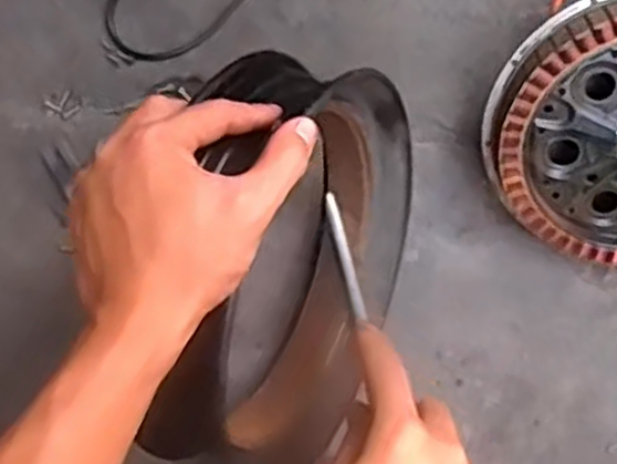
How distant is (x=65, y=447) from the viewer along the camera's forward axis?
35.5 centimetres

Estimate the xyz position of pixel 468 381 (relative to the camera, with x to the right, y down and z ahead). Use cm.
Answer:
(12.6, 11.7, 68.7)

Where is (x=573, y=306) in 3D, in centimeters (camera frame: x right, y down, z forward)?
(21.2, 5.9, 69.5)

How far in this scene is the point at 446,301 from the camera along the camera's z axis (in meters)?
0.689

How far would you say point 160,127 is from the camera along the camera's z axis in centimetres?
41.0

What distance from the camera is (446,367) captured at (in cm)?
68.6

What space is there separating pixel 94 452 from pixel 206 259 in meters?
0.096

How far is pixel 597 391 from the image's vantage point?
0.686 metres

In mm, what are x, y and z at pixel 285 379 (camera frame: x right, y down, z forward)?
(-16, 103, 617)

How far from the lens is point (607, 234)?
663 millimetres

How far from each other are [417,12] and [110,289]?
0.427 meters

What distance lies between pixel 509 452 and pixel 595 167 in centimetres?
23.0

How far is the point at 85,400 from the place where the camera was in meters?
0.367

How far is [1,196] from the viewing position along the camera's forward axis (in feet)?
2.270

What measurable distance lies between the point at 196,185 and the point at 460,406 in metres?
0.366

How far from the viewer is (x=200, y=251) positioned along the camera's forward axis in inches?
15.70
